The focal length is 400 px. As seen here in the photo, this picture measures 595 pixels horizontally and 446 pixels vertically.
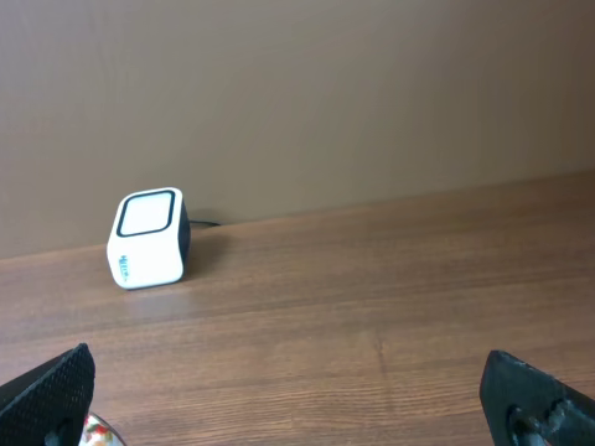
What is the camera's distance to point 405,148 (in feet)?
1.976

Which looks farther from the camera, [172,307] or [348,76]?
[348,76]

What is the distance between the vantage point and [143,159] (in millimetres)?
590

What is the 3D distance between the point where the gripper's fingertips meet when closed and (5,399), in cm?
5.5

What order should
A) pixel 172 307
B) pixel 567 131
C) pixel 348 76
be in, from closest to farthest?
pixel 172 307, pixel 348 76, pixel 567 131

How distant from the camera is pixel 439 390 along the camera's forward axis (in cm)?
30.7

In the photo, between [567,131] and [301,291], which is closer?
[301,291]

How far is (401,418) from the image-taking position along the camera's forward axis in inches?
11.43

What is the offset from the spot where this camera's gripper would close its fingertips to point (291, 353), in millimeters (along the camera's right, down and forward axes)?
(-3, 84, 269)

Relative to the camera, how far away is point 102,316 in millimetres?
455

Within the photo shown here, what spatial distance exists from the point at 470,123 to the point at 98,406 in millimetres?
579

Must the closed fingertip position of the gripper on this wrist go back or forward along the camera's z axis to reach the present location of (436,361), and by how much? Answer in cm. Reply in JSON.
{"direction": "forward", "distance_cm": 23.8}

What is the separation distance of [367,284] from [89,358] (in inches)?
14.72

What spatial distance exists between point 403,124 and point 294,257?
0.254 m

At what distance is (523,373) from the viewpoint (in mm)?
80

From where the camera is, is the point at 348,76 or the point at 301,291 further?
the point at 348,76

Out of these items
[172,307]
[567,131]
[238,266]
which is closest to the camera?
[172,307]

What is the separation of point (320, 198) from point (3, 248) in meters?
0.522

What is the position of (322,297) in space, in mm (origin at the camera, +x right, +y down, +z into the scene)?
(27, 80, 431)

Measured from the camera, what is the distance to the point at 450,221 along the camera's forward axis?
0.549 meters

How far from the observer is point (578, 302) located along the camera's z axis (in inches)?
14.66

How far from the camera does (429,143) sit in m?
0.601

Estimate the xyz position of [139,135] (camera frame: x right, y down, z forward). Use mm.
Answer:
(-229, -127, 575)

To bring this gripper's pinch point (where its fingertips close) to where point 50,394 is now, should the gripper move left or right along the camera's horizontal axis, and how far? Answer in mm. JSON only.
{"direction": "left", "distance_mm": 46}

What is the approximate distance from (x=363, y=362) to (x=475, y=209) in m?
0.329

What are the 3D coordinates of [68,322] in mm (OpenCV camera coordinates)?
(-263, 115, 454)

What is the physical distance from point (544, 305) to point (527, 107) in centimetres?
33.8
